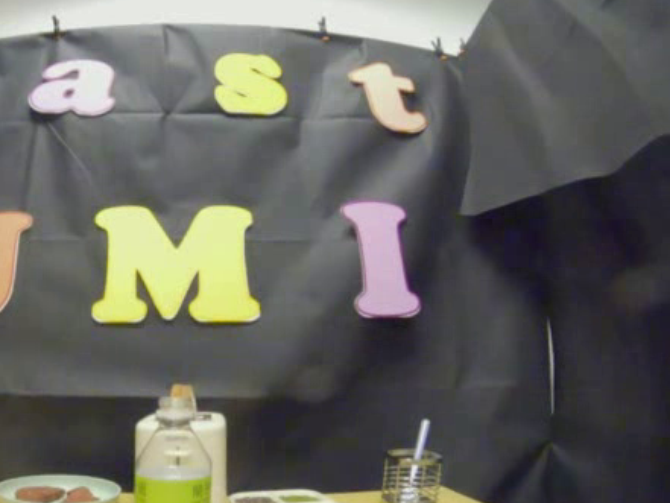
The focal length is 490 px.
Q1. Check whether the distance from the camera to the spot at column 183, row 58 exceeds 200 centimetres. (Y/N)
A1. N.

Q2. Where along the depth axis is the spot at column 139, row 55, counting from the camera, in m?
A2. 1.050 metres.

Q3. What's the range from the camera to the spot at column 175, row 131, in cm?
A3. 99.3 centimetres.

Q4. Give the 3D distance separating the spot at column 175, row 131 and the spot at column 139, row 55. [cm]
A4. 29.1 centimetres.

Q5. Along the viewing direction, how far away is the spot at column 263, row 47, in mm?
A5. 1166 millimetres.

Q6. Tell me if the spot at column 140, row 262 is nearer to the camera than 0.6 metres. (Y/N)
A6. N.

